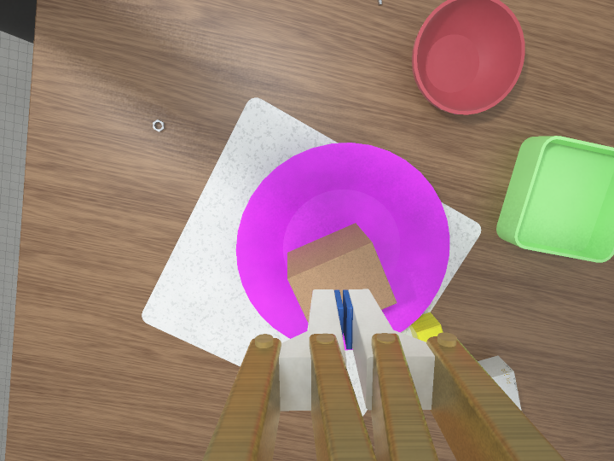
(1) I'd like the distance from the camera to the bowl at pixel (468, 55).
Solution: 37.5 cm
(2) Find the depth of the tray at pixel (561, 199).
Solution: 41.1 cm
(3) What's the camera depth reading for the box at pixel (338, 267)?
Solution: 32.6 cm
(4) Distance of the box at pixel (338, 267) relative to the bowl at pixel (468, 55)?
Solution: 23.8 cm
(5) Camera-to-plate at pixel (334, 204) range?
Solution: 40.0 cm
